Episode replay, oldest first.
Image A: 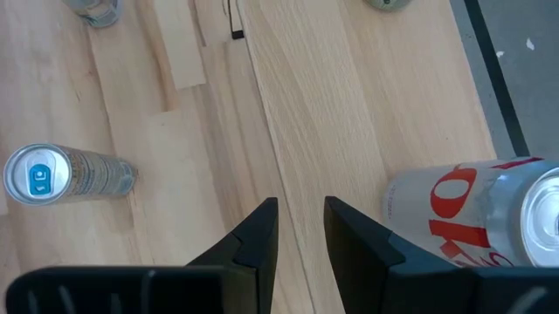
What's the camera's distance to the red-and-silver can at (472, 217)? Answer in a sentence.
From where the picture was taken, the red-and-silver can at (472, 217) is about 13.9 centimeters away.
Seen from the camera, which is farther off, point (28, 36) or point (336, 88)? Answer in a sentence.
Between point (28, 36) and point (336, 88), the object deeper in the scene is point (28, 36).
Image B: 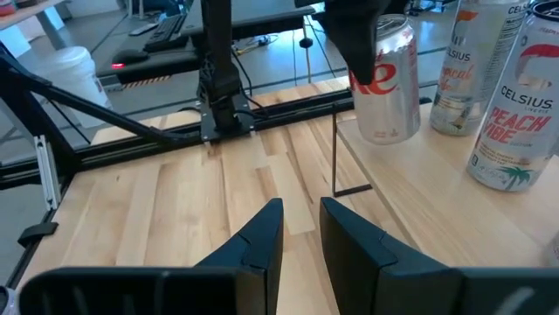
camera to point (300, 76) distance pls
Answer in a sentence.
From where the picture was taken, point (300, 76) is about 291.0 centimeters away.
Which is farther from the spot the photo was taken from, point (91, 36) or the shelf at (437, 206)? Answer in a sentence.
As for point (91, 36) and the shelf at (437, 206), the farther away is point (91, 36).
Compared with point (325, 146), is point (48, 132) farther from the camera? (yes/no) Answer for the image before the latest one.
yes
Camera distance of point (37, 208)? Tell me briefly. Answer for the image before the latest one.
The camera is separated from point (37, 208) by 35.1 centimeters.
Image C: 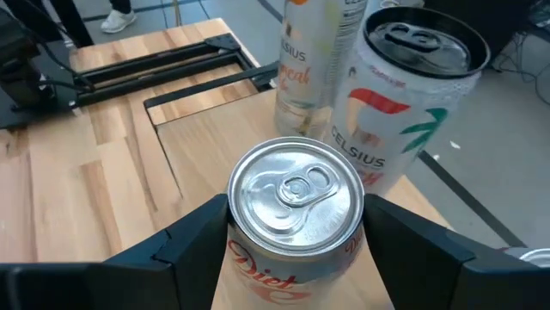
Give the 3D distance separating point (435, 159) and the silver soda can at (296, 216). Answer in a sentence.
A string stretched from point (435, 159) to the silver soda can at (296, 216) would measure 170.6 centimeters.
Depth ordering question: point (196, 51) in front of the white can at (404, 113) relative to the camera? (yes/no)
no
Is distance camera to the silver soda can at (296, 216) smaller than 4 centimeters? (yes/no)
no
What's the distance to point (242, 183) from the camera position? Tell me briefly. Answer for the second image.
Point (242, 183) appears at a camera distance of 54.9 centimeters.
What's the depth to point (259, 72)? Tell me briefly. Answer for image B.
The camera depth at point (259, 72) is 312.1 centimeters.
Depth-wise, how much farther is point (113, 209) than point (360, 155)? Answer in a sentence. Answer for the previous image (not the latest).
The camera's distance to point (113, 209) is greater than its distance to point (360, 155) by 19.2 centimeters.
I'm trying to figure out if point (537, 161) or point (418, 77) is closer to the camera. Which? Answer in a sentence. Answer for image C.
Of point (537, 161) and point (418, 77), the shallower in depth is point (418, 77).
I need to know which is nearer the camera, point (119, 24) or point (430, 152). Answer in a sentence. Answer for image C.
Comparing point (119, 24) and point (430, 152), the smaller distance from the camera belongs to point (430, 152).
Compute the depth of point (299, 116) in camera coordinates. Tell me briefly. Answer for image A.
Point (299, 116) appears at a camera distance of 24.3 centimeters.
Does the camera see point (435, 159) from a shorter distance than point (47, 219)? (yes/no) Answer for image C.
no
